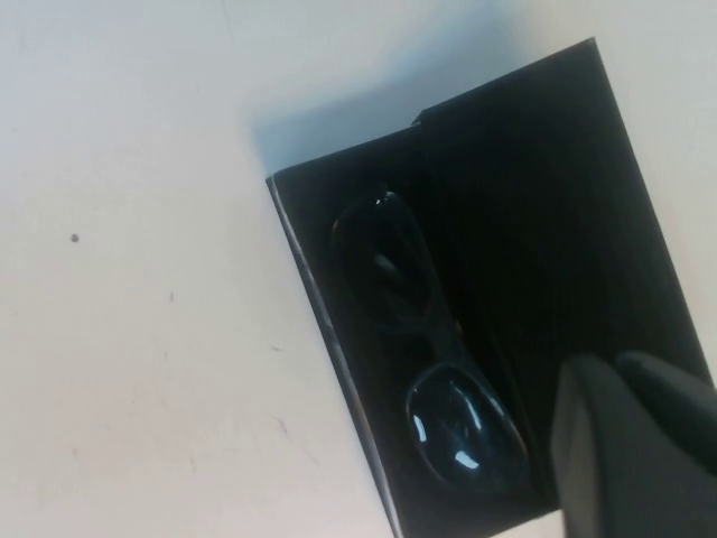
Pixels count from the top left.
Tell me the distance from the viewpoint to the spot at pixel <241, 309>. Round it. About 30 centimeters.
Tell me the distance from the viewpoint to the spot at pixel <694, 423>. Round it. About 9 centimeters.
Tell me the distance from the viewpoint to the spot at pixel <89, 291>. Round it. About 30 centimeters.
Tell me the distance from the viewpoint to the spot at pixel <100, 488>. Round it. About 29 centimeters.
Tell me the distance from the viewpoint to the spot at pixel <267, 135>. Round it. About 32 centimeters.
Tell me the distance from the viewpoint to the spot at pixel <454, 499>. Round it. About 28 centimeters.
